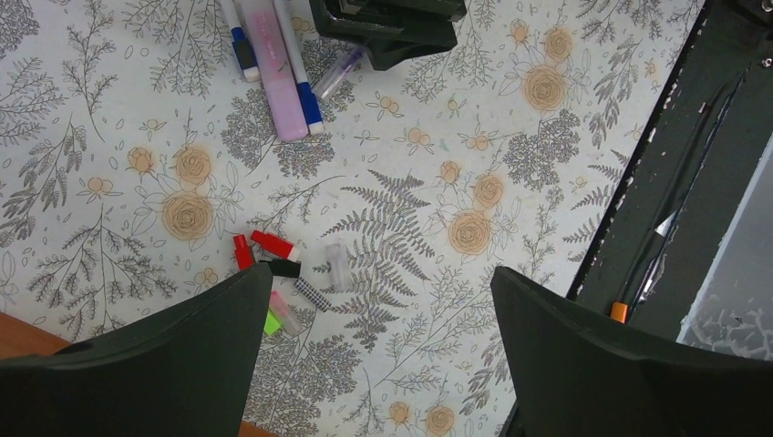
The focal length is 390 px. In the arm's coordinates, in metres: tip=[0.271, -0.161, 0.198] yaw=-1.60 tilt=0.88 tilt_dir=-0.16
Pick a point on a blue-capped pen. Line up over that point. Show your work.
Blue-capped pen: pixel (310, 105)
Where the gripper would land: (351, 244)
Error right in the image ≈ -0.034 m
Error up in the image ≈ 0.112 m
Image right, in the arm's axes = (cos(yaw), sin(yaw)) = (cos(-1.60), sin(-1.60)) = (-0.029, -1.000)
Image up, in the arm's axes = (-sin(yaw), cos(yaw)) = (1.000, -0.029)
Move = error right × image right + error up × image up = -0.034 × (-0.029, -1.000) + 0.112 × (1.000, -0.029) = (0.113, 0.031) m
Target = tip + move = (0.271, -0.161) + (0.113, 0.031) = (0.384, -0.130) m
Length of the move = √(0.113² + 0.031²) = 0.117 m
Already lined up (within 0.02 m)? 0.117 ≥ 0.02, so no
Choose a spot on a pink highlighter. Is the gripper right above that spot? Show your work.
Pink highlighter: pixel (280, 86)
Where the gripper would land: (351, 244)
Error right in the image ≈ -0.057 m
Error up in the image ≈ 0.124 m
Image right, in the arm's axes = (cos(yaw), sin(yaw)) = (cos(-1.60), sin(-1.60)) = (-0.029, -1.000)
Image up, in the arm's axes = (-sin(yaw), cos(yaw)) = (1.000, -0.029)
Move = error right × image right + error up × image up = -0.057 × (-0.029, -1.000) + 0.124 × (1.000, -0.029) = (0.126, 0.053) m
Target = tip + move = (0.271, -0.161) + (0.126, 0.053) = (0.397, -0.108) m
Length of the move = √(0.126² + 0.053²) = 0.137 m
Lined up (within 0.02 m)? 0.137 ≥ 0.02, so no
